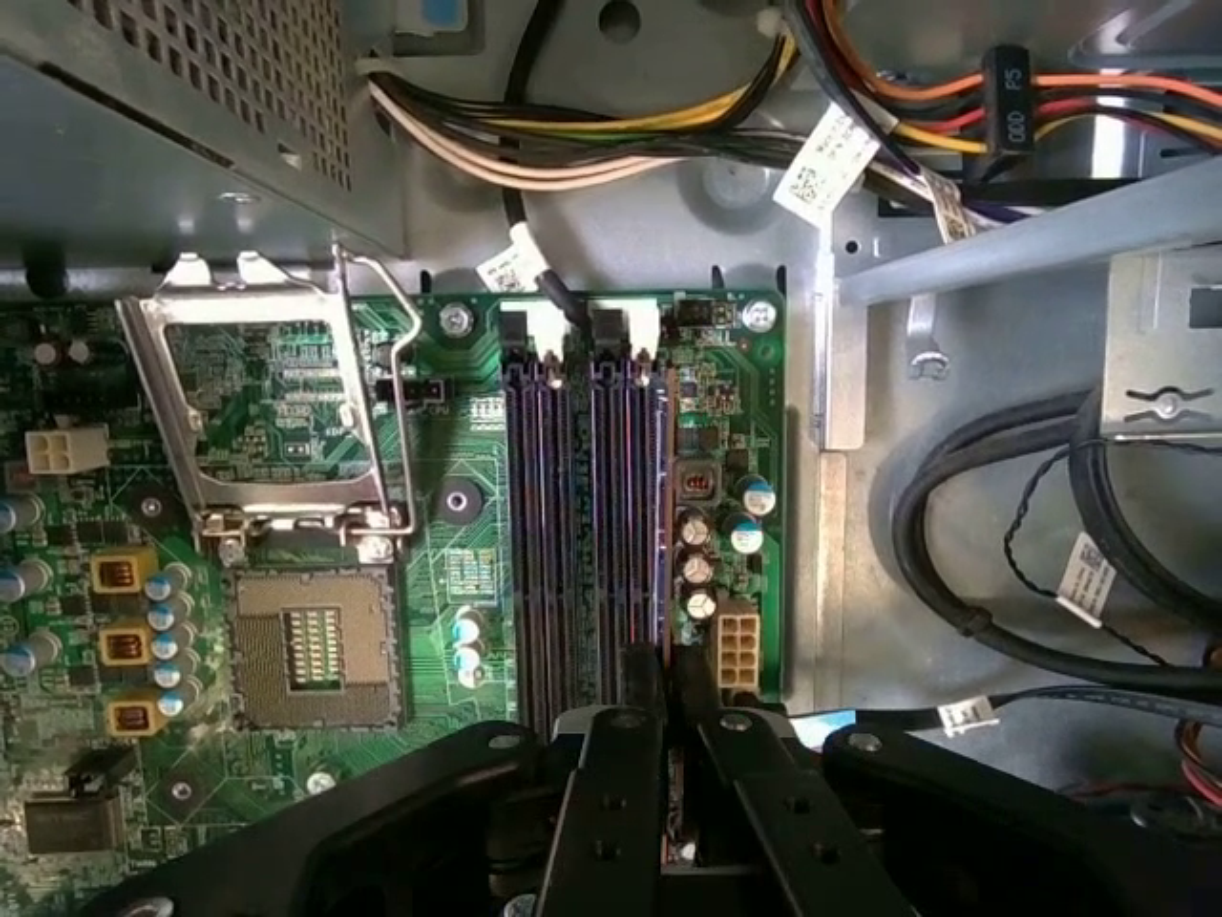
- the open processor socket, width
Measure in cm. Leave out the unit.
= 3.9
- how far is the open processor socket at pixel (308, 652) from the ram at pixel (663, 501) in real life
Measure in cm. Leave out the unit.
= 9.7
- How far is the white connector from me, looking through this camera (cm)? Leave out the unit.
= 18.1
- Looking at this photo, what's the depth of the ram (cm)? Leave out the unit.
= 17.7
